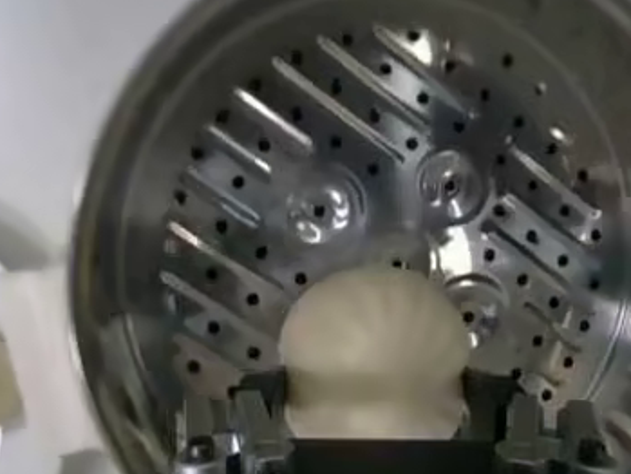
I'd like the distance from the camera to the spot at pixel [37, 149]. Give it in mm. Depth: 395 millimetres.
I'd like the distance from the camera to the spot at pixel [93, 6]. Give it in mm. Depth: 391 millimetres.
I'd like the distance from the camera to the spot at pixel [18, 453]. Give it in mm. Depth: 409 millimetres.
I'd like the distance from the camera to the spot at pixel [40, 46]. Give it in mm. Depth: 389 millimetres.
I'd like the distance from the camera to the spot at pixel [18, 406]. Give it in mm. Depth: 401 millimetres.
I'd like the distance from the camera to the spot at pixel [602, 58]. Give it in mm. Depth: 284 millimetres.
